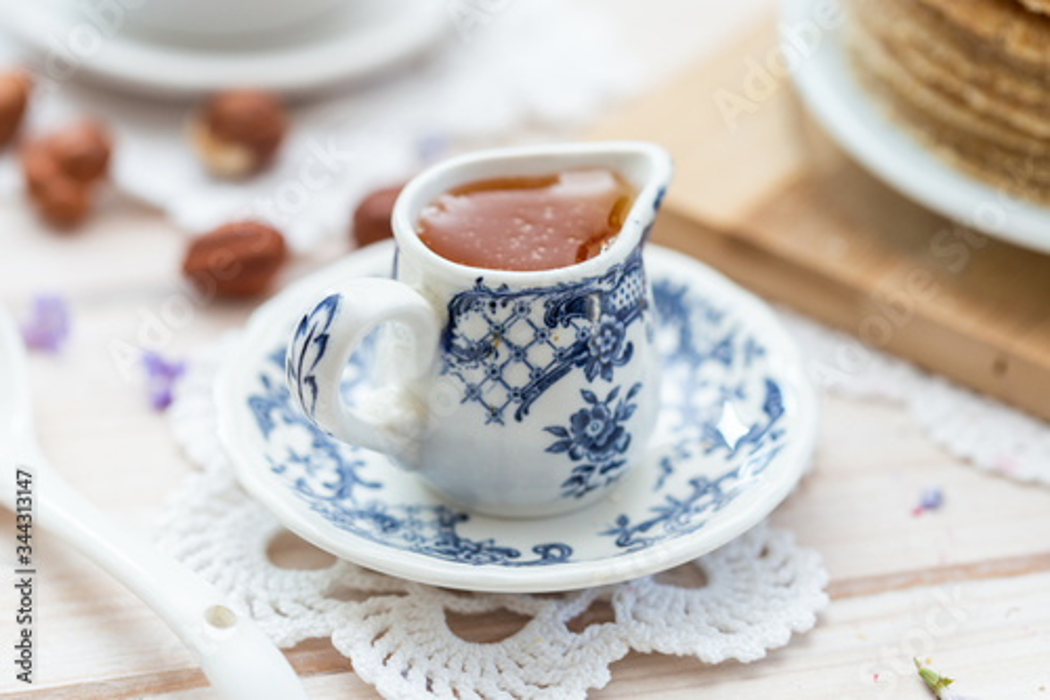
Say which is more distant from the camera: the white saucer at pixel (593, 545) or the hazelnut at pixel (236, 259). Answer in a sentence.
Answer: Of the white saucer at pixel (593, 545) and the hazelnut at pixel (236, 259), the one farther from the camera is the hazelnut.
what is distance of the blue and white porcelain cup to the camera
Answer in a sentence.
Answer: The range from the camera to the blue and white porcelain cup is 33.2 centimetres.
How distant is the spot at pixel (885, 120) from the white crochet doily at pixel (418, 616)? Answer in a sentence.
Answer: From the white crochet doily at pixel (418, 616) to the spot at pixel (885, 120) it is 16.2 centimetres.
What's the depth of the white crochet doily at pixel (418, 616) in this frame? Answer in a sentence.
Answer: Along the camera's viewing axis, the white crochet doily at pixel (418, 616) is 33.6 centimetres out.
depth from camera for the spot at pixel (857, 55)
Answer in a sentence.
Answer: The distance from the camera to the spot at pixel (857, 55) is 43.1 centimetres.
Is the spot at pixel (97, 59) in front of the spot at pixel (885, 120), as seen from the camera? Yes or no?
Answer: No
